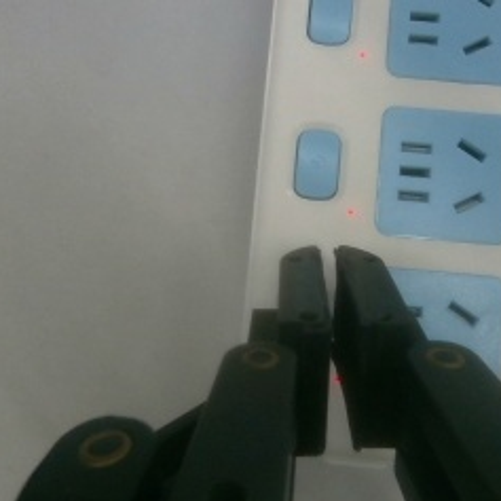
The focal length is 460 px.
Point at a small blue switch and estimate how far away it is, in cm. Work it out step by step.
Position in the image: (316, 163)
Edges: (314, 200), (320, 130)
Size in pixels = √((320 − 314)² + (200 − 130)²) = 70 px
Actual size ≈ 1.9 cm
Depth = focal length × actual size ÷ size in pixels = 460 × 1.9 ÷ 70 = 12.5 cm
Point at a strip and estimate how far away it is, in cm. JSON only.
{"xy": [390, 159], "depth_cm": 12.0}
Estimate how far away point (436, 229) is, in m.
0.118
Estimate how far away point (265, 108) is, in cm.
12.3
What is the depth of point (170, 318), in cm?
14.6
